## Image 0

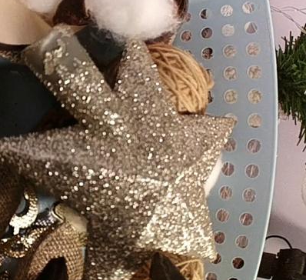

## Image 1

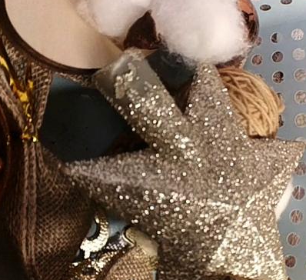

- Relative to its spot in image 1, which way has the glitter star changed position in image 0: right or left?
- Left.
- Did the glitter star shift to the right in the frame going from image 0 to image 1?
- Yes.
